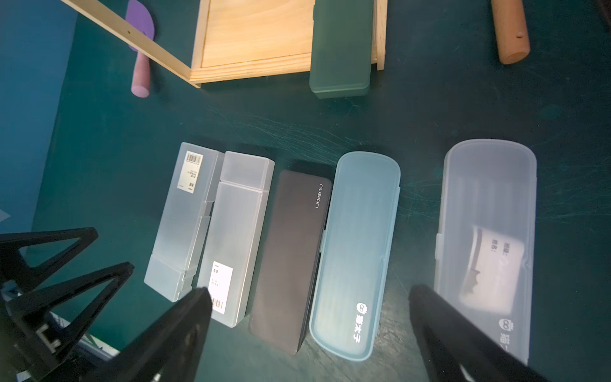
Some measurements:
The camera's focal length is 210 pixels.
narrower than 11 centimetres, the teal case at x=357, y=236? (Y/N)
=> Y
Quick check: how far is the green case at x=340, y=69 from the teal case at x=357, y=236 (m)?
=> Roughly 0.181 metres
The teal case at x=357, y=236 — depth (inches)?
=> Roughly 9.8 inches
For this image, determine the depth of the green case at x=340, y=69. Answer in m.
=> Roughly 0.247 metres
